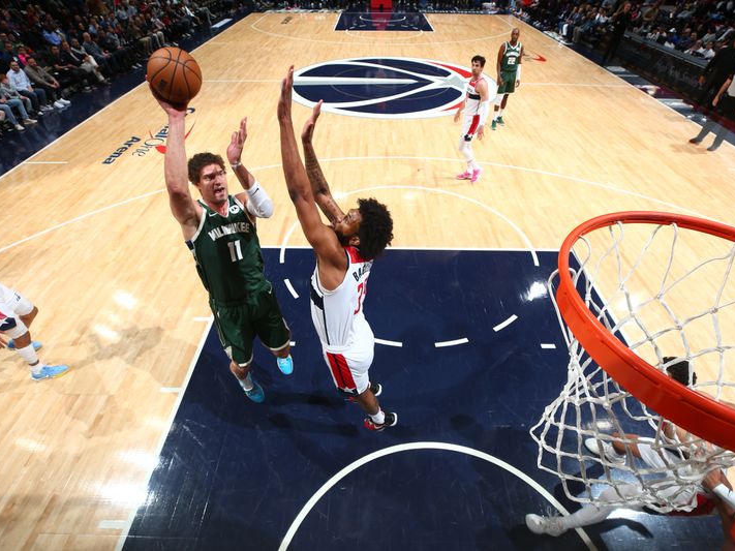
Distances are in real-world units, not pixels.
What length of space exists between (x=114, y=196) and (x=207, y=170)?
4.77 m

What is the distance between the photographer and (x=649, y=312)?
4.60m

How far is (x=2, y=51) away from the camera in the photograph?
937cm

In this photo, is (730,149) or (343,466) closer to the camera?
(343,466)

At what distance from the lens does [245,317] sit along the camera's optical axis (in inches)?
125

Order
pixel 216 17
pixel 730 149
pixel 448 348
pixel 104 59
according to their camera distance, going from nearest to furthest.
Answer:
pixel 448 348 → pixel 730 149 → pixel 104 59 → pixel 216 17

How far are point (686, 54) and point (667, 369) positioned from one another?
1365 centimetres

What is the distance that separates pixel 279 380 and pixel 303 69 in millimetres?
10967

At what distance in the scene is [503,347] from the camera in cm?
416

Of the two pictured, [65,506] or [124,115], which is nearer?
[65,506]

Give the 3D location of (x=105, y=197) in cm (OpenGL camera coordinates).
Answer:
(-418, 124, -646)

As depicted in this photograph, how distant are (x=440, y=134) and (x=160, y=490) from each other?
7.75 metres

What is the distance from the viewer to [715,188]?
695 centimetres

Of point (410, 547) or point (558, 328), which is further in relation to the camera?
point (558, 328)

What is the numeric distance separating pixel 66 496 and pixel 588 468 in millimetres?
4057

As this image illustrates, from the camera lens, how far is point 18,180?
273 inches

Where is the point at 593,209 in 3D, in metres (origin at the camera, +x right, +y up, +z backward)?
(3.45, 1.01, -6.31)

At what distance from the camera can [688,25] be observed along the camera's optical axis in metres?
14.3

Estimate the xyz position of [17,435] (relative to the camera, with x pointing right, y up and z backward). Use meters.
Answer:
(-2.98, -1.36, -3.42)

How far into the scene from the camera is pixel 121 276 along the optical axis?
501 cm

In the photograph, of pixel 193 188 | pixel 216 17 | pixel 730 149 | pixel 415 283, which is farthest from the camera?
pixel 216 17

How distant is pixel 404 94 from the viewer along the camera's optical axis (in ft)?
34.6

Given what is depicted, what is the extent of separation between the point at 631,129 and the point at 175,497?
1050 centimetres
